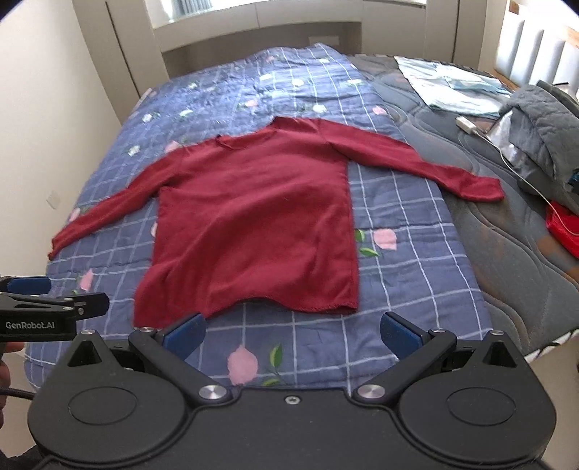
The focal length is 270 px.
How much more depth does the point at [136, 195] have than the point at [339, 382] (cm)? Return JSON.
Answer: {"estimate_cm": 24.0}
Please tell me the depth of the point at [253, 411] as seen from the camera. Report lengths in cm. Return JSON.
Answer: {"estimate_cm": 5.0}
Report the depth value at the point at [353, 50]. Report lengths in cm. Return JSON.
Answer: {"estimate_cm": 162.9}
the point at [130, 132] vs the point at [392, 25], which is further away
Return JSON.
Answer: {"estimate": "point at [392, 25]"}
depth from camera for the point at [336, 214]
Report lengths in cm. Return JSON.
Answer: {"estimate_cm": 45.5}
